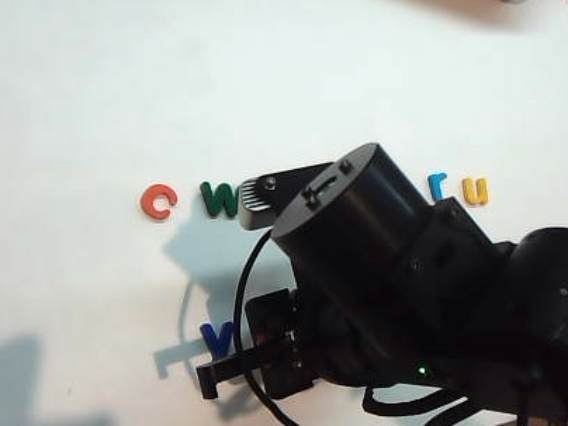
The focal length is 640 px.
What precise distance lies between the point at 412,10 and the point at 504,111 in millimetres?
125

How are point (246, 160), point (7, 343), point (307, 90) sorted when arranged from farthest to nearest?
point (307, 90), point (246, 160), point (7, 343)

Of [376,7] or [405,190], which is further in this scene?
[376,7]

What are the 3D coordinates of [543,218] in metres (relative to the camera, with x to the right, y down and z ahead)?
(0.238, 0.005, 0.570)

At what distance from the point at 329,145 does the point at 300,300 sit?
0.183 metres

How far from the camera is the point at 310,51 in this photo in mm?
521

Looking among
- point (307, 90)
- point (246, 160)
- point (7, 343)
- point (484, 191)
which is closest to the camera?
point (7, 343)

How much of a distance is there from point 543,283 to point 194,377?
0.279 m

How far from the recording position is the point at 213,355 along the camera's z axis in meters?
0.438

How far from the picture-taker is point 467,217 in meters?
0.256

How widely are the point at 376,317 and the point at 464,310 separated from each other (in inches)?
1.39

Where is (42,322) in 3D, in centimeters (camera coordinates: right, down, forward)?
(-14.9, 6.8, 40.9)

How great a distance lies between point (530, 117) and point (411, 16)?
14.9 cm

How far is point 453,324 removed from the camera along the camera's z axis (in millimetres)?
243

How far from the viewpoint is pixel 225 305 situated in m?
0.451

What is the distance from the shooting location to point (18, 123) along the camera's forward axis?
43.1cm

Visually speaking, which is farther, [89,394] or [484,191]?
[484,191]

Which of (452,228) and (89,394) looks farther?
(89,394)

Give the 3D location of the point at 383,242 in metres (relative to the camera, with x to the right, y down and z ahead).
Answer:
(0.038, 0.011, 0.245)

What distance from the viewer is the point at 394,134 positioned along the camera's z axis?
53.2cm

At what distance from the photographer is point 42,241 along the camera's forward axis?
42.0 cm

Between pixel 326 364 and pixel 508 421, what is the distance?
0.244 metres

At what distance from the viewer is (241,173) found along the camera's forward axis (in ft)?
1.564
